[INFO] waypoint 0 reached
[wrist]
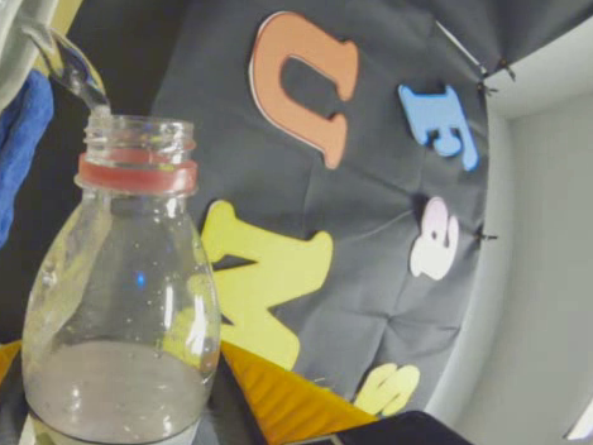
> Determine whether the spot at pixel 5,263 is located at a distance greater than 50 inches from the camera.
no
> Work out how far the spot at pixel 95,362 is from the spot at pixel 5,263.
About 23.3 inches.
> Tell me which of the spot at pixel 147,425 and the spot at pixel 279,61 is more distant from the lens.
The spot at pixel 279,61 is further.
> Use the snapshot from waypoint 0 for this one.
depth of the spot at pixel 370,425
Looks like 3.7 inches.
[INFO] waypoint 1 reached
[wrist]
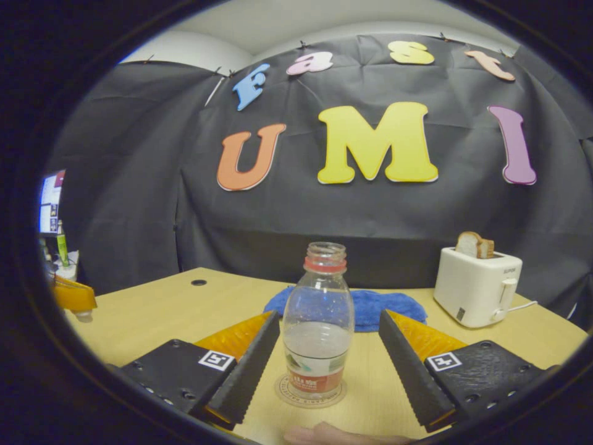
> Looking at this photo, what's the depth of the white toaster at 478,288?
I'd say 8.8 inches.
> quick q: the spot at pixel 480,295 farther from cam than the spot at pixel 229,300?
no
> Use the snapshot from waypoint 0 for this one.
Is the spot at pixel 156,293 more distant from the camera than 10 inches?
no
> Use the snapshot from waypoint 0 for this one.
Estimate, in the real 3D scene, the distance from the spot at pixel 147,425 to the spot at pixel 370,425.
My estimate is 2.5 inches.
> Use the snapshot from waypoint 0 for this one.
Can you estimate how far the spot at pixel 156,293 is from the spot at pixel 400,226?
About 41.3 inches, straight-line.
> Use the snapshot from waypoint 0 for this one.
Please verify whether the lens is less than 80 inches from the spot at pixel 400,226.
yes
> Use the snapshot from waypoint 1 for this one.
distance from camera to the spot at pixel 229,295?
Roughly 19.9 inches.
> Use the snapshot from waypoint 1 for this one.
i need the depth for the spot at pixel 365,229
The camera is 21.3 inches from the spot at pixel 365,229.
